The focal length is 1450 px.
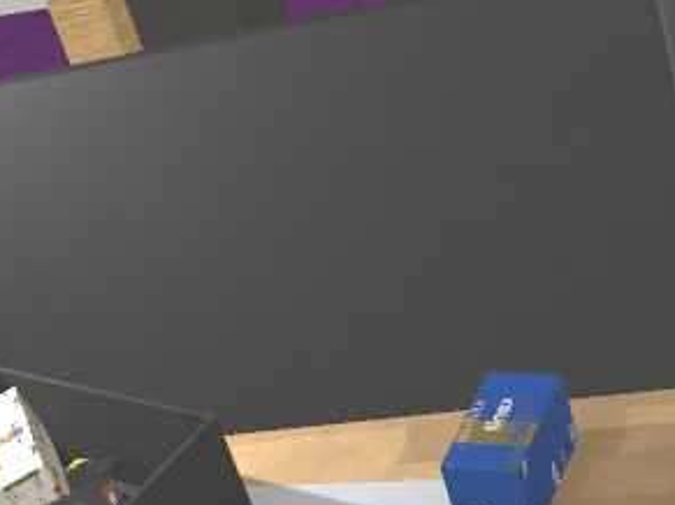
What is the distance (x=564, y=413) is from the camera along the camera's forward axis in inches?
49.07

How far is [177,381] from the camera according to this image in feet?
5.929

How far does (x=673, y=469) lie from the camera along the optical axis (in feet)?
3.983

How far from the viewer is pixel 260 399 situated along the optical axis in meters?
1.799

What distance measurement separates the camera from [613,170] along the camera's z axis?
154.1 cm

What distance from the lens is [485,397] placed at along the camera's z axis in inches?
48.87

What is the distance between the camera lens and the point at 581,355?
1.677 metres
